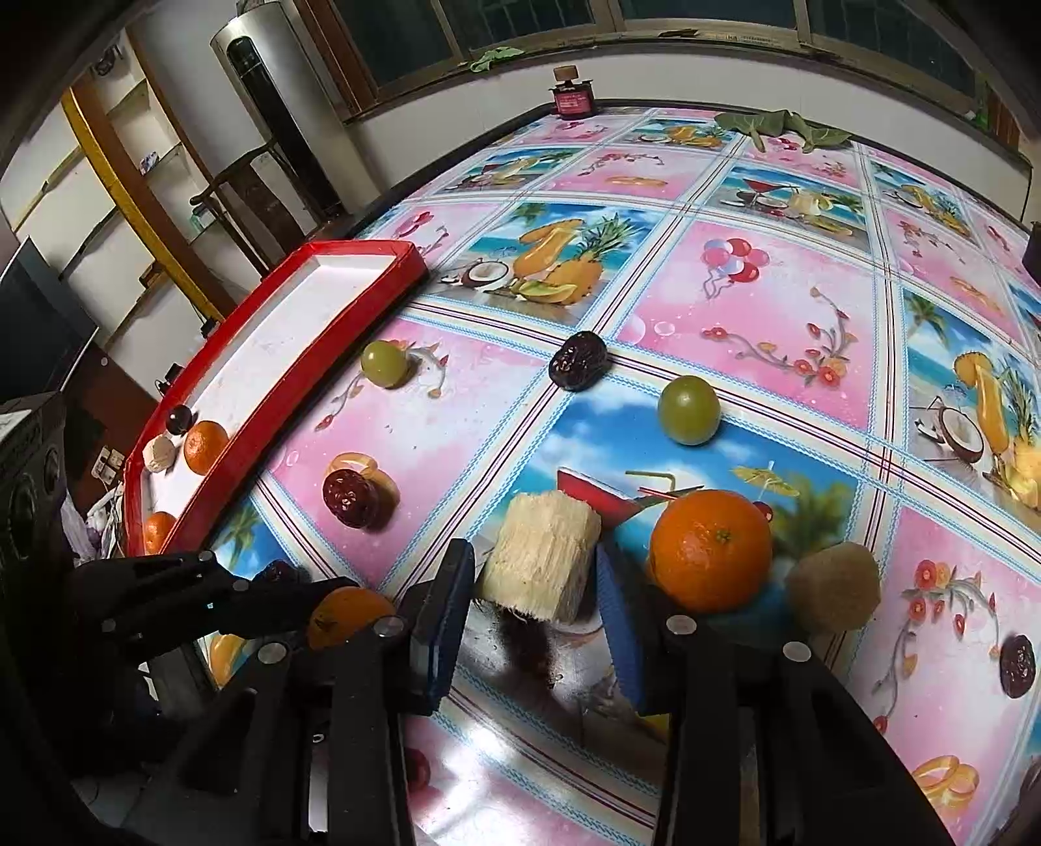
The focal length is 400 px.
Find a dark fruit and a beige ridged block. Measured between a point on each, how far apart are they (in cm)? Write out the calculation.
Dark fruit: pixel (580, 362), depth ~ 16.1 cm
Beige ridged block: pixel (537, 571), depth ~ 10.4 cm
Offset across the image ~ 7.0 cm
Depth offset = 16.1 - 10.4 = 5.7 cm
Total distance = sqrt(offset across the image**2 + depth offset**2) = sqrt(7.0**2 + 5.7**2) = 9.0 cm
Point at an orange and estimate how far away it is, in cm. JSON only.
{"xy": [710, 541], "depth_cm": 9.7}
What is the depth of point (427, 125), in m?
1.289
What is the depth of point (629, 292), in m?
0.197
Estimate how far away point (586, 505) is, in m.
0.119
